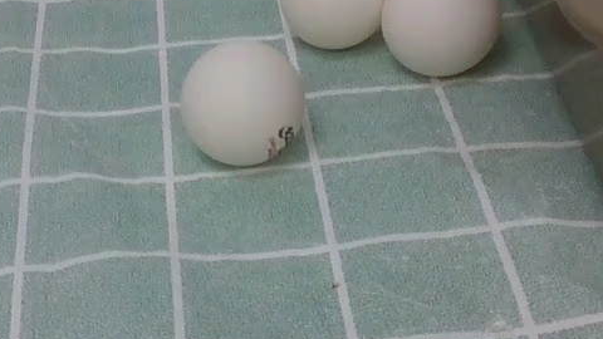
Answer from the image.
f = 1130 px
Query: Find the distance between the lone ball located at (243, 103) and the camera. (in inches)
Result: Around 13.8 in.
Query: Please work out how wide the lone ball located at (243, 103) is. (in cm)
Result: 3.9 cm, roughly.
